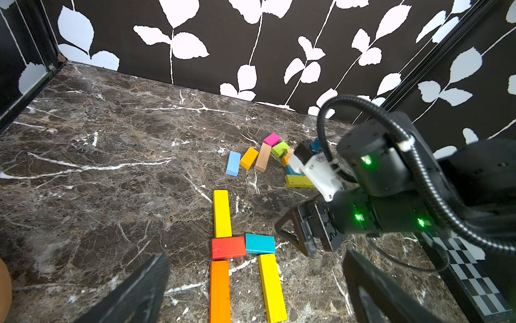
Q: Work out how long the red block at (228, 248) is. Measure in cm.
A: approximately 5.9 centimetres
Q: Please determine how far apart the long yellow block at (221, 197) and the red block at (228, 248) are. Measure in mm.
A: approximately 93 millimetres
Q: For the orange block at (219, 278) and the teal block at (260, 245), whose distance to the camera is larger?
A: the teal block
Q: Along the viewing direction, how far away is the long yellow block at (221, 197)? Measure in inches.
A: approximately 14.6 inches
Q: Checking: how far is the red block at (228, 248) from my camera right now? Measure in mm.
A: approximately 317 millimetres
